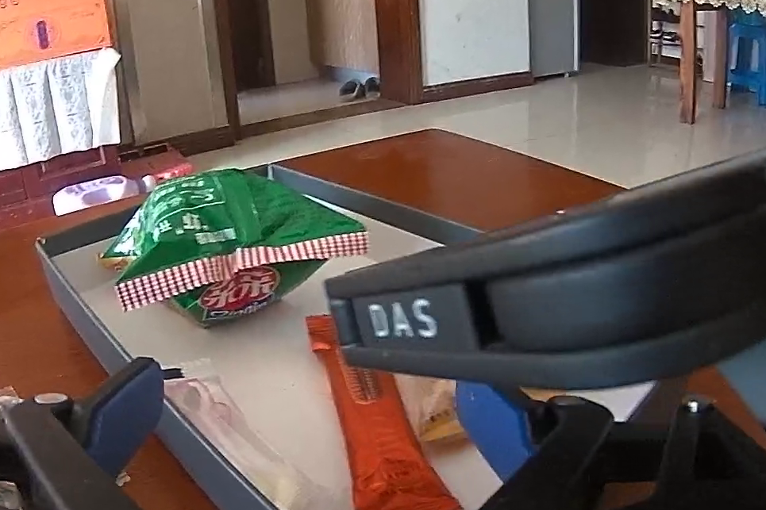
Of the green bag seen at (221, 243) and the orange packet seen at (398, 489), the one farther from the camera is the green bag.
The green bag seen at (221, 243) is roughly one hundred millimetres across.
